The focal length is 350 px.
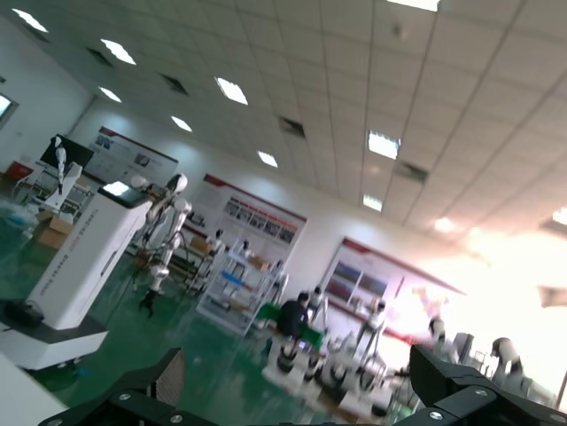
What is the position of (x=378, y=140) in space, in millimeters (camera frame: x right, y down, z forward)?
(1275, -1011, 4720)

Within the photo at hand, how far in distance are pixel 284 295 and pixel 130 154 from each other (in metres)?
4.569

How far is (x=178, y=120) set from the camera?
769.8 cm

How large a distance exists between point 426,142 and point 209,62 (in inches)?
127.21

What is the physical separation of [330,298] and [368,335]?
0.979 metres

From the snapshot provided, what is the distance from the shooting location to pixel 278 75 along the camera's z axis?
4535 millimetres

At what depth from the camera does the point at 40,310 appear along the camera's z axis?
6.273 ft

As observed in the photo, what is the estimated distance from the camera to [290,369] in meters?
1.737

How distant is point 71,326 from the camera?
2.021 m

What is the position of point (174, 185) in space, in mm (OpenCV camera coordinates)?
(-862, -226, 2696)

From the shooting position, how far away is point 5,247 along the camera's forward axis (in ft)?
12.354

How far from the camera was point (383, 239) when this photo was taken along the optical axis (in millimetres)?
6823

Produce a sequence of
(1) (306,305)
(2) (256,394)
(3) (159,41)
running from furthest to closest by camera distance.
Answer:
1. (1) (306,305)
2. (3) (159,41)
3. (2) (256,394)

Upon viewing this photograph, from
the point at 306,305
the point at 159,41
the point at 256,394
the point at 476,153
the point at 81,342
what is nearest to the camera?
the point at 81,342

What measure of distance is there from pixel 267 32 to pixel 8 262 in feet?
11.909

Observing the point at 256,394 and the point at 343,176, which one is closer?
the point at 256,394

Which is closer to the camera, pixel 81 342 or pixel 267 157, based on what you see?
pixel 81 342

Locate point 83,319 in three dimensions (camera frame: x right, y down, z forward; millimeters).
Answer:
(-1314, 678, 2244)

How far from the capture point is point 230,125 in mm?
6622

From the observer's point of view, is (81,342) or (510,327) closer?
(81,342)

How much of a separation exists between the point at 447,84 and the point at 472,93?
0.244 m

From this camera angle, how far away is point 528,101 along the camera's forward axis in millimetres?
3058

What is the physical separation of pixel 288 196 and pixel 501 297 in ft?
14.411
